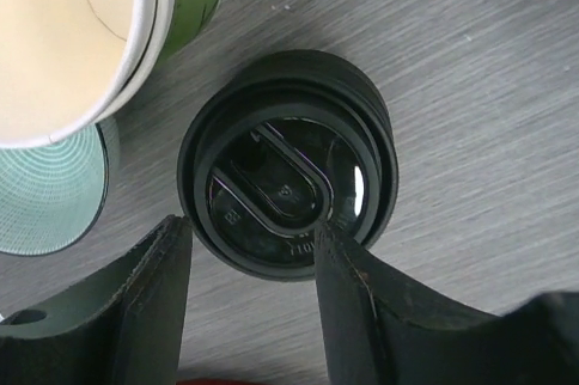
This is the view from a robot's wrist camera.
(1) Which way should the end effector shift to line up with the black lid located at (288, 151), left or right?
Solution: right
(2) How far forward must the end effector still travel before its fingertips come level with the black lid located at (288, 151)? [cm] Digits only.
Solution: 3.5
